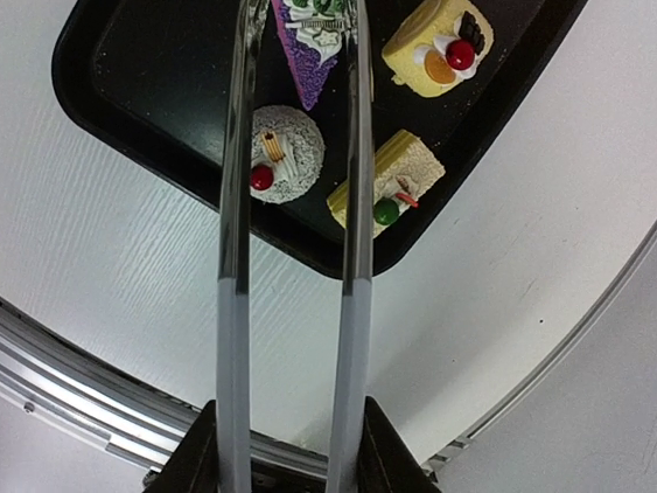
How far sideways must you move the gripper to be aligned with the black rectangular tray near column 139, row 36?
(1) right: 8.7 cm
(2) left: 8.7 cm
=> (2) left: 8.7 cm
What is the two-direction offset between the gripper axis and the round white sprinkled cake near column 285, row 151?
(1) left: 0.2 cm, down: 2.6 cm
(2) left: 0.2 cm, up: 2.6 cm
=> (2) left: 0.2 cm, up: 2.6 cm
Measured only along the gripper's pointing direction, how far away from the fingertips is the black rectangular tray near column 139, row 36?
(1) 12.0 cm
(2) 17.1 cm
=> (2) 17.1 cm
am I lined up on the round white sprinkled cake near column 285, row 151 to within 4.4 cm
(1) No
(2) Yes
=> (2) Yes
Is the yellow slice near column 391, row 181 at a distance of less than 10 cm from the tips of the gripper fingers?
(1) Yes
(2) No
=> (2) No
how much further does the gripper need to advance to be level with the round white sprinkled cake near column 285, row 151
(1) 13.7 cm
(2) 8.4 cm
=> (1) 13.7 cm
